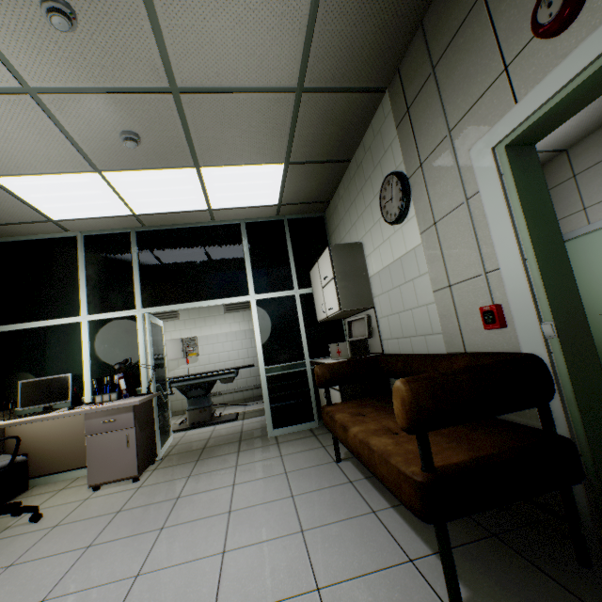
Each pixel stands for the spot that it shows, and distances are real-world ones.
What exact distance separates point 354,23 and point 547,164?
4.13 m

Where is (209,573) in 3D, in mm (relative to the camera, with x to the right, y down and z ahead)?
(-520, 1544, 1707)

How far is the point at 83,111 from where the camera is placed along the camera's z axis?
2418 mm

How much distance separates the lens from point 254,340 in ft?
26.3

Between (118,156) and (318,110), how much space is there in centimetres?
201

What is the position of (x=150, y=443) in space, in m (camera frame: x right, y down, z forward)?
(-1.88, 1.77, 3.75)

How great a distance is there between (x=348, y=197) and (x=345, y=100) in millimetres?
1290

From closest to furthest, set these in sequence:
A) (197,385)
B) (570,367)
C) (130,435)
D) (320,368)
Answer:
(570,367), (320,368), (130,435), (197,385)

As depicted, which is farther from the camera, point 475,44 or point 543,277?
point 475,44

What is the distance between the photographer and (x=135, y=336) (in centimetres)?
424

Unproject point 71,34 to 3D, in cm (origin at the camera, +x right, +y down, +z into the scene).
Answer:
(-143, -166, 187)

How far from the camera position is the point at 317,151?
339 centimetres

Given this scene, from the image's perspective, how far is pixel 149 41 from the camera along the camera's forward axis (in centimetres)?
198

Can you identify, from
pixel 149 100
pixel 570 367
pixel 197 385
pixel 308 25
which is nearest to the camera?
pixel 570 367

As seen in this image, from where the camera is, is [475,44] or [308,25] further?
[308,25]

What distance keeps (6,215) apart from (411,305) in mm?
4820

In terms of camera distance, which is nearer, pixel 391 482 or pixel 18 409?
pixel 391 482

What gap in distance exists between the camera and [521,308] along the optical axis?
5.33 feet

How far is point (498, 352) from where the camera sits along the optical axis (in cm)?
185

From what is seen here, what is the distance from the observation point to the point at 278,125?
2900mm

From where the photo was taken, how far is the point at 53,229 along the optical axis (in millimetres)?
4152

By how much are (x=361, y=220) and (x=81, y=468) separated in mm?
4719

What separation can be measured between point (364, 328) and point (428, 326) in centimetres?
122
